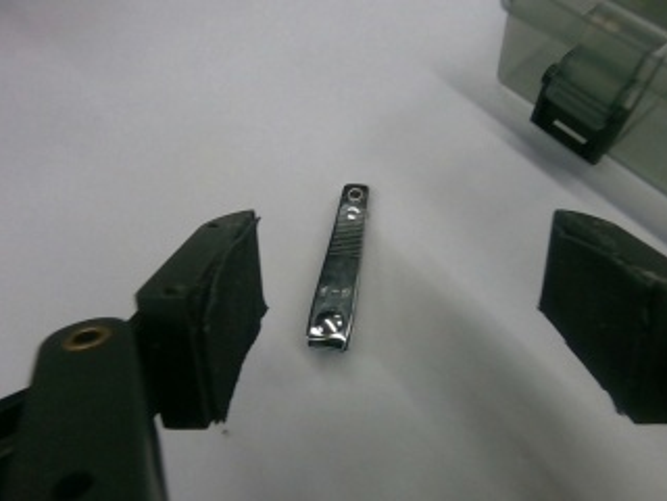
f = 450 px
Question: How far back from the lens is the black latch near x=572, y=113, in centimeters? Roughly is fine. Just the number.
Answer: 13

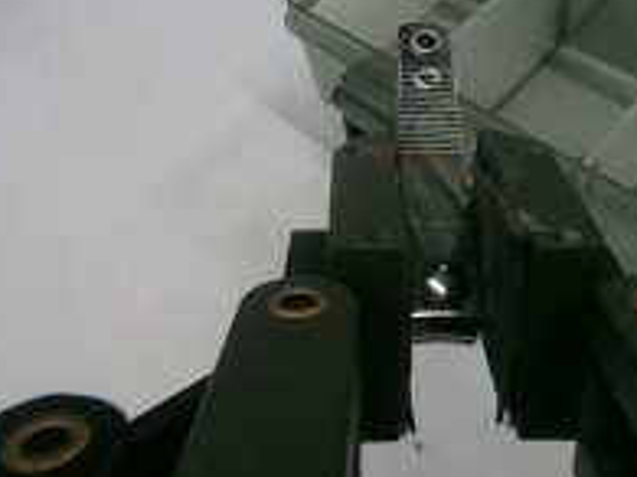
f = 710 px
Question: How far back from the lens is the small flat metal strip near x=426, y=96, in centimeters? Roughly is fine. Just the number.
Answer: 12

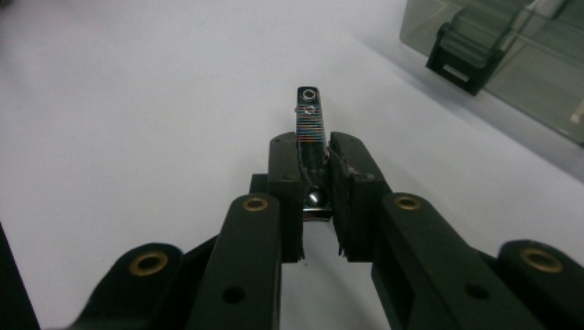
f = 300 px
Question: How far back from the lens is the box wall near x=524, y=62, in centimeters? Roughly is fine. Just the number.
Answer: 11

